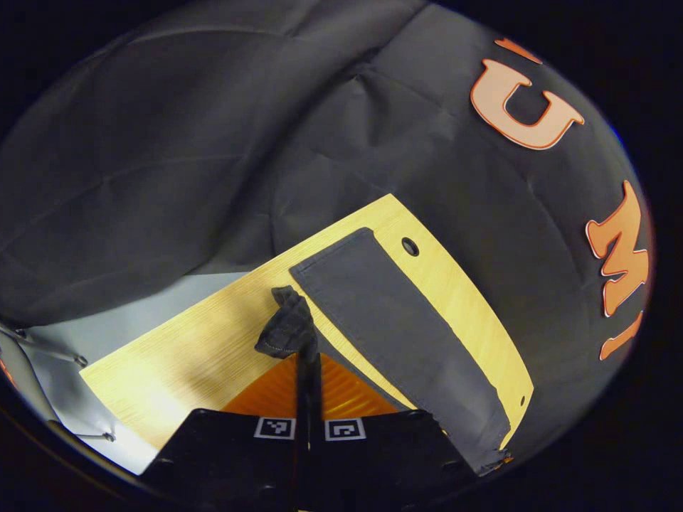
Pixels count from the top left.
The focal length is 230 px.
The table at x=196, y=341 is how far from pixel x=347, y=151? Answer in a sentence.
The real-world distance between pixel x=347, y=151 and the table at x=196, y=341 is approximately 69 centimetres.
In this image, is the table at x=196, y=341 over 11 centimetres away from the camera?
Yep.
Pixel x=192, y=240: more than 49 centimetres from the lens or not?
Yep.
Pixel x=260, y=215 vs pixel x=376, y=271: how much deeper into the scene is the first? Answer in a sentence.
Depth-wise, pixel x=260, y=215 exceeds pixel x=376, y=271 by 38 centimetres.
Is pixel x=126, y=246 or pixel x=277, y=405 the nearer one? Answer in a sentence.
From the camera's viewpoint, the closer of pixel x=126, y=246 and pixel x=277, y=405 is pixel x=277, y=405.
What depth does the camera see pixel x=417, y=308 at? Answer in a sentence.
Pixel x=417, y=308 is at a depth of 41 centimetres.
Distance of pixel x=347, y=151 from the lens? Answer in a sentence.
The z-distance from the camera to pixel x=347, y=151 is 66 centimetres.
